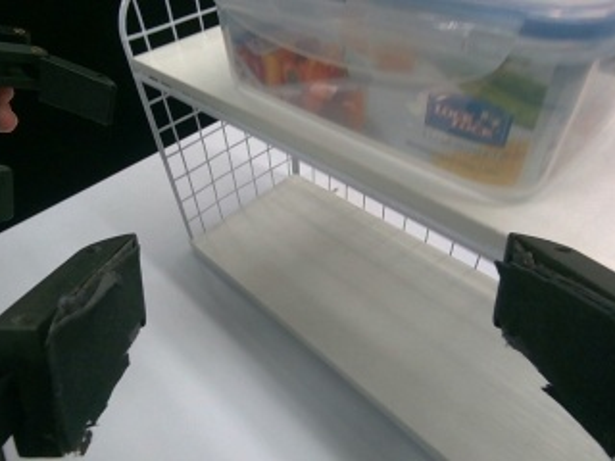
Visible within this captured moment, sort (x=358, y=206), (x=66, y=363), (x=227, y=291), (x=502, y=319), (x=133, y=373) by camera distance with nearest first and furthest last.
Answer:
(x=66, y=363) → (x=502, y=319) → (x=133, y=373) → (x=227, y=291) → (x=358, y=206)

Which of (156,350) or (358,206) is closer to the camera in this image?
(156,350)

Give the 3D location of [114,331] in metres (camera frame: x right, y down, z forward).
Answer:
(-0.035, 0.018, 0.073)

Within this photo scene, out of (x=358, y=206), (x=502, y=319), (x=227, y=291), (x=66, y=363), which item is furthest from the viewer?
(x=358, y=206)

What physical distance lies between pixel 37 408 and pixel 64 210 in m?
0.53

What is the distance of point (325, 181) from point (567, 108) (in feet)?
1.24

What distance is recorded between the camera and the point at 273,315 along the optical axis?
1.176 feet

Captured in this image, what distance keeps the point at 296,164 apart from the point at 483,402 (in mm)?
319

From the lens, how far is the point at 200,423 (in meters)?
0.31

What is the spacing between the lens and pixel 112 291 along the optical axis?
0.230 feet

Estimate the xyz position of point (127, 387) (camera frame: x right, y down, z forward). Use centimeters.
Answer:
(-14.6, 12.7, 33.1)

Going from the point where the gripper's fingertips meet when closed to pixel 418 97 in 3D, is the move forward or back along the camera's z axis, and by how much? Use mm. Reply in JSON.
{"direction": "forward", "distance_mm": 42}

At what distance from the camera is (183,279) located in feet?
1.35

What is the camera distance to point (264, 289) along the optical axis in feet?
1.24

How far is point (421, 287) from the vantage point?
1.202ft

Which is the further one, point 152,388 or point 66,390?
point 152,388

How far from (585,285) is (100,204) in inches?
21.01

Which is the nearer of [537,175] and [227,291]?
[537,175]

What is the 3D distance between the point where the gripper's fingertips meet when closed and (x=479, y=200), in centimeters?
8.1

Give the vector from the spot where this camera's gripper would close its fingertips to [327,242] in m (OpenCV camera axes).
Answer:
(0.017, 0.006, 0.301)

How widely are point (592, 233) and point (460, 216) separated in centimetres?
4.2

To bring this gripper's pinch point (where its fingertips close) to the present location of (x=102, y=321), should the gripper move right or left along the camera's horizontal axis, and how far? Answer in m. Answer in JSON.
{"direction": "left", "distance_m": 0.037}

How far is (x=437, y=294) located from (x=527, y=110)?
0.25 metres

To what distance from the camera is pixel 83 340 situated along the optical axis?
0.06 meters

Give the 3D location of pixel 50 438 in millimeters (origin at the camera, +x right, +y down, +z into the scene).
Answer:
(-38, 31, 59)

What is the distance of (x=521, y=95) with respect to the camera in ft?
0.43

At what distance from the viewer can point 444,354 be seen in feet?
1.05
